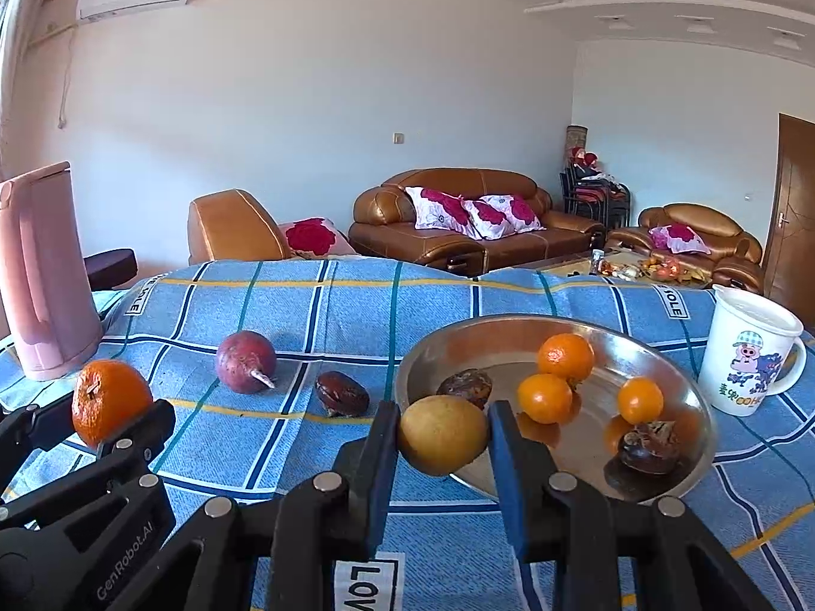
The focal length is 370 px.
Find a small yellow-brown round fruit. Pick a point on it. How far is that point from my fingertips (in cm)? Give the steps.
Where the fingertips would meet: pixel (443, 417), depth ≈ 12.9 cm
Small yellow-brown round fruit: pixel (444, 432), depth ≈ 10.6 cm
Forward = object depth − fingertip depth = 10.6 − 12.9 = -2.3 cm
Right of the fingertips ≈ 0.0 cm
Down from the fingertips ≈ -0.2 cm
Total distance = √(forward² + right² + down²) = √((-2.3)² + 0.0² + (-0.2)²) = 2.3 cm
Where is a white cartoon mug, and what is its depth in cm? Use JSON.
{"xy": [753, 332], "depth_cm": 22.1}
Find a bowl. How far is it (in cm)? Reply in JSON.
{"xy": [501, 346], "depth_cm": 33.2}
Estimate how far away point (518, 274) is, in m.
0.385
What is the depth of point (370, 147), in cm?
255.5
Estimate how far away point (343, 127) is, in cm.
236.4
